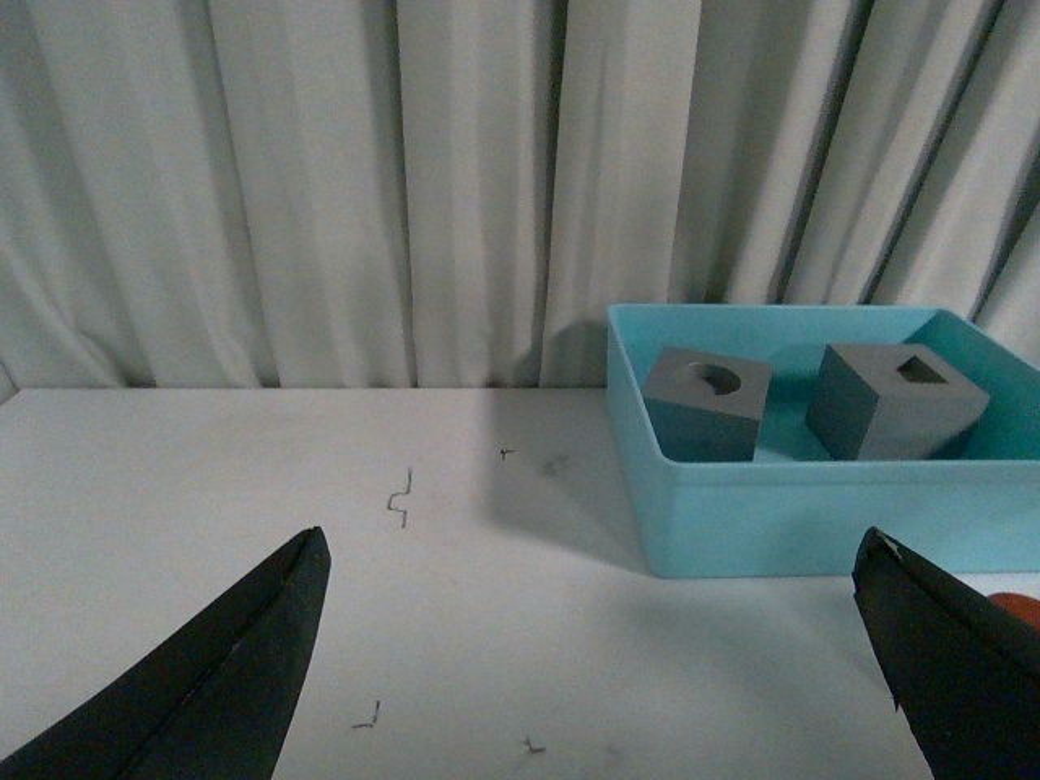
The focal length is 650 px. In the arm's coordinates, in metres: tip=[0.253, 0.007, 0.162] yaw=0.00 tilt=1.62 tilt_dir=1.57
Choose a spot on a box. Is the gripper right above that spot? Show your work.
Box: at (780, 512)
Where the gripper would land: below the picture
Gap right in the picture ≈ 0.160 m
Gap up in the picture ≈ 0.238 m
Picture right, in the arm's axes = (cos(yaw), sin(yaw)) = (cos(0.00), sin(0.00)) = (1.000, 0.000)
Picture up, in the arm's axes = (-sin(yaw), cos(yaw)) = (0.000, 1.000)
Move = gap right * picture right + gap up * picture up = 0.160 * (1.000, 0.000) + 0.238 * (0.000, 1.000) = (0.160, 0.238) m
Goal = tip + move = (0.253, 0.007) + (0.160, 0.238) = (0.413, 0.245) m
Distance to move = sqrt(0.160^2 + 0.238^2) = 0.287 m
Lined up (within 0.02 m)? 0.287 >= 0.02, so no
